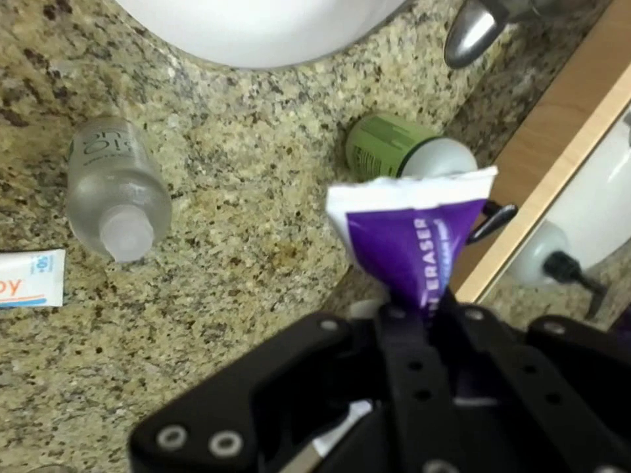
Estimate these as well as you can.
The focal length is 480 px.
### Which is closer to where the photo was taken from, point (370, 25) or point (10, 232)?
point (10, 232)

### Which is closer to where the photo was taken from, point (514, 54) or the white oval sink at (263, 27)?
the white oval sink at (263, 27)

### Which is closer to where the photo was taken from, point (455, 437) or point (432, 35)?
point (455, 437)

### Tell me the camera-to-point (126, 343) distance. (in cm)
approx. 45.6 cm

